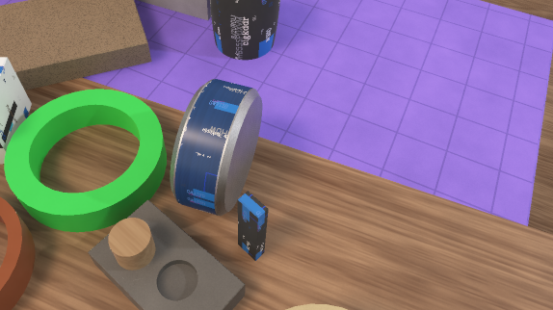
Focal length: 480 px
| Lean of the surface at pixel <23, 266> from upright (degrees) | 0 |
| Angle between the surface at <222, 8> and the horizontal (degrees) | 89 |
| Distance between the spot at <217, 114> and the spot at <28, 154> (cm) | 14.7 |
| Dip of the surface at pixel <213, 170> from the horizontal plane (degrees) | 52 |
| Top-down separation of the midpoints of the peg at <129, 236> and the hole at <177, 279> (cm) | 3.2 |
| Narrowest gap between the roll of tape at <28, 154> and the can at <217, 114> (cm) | 2.3 |
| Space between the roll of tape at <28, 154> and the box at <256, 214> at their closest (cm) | 7.0 |
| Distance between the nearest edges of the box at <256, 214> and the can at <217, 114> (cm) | 1.1 |
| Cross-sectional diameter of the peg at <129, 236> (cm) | 2.4 |
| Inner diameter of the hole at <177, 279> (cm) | 2.4 |
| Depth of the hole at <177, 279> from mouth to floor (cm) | 0.6 |
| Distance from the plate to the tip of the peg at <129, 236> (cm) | 2.0 |
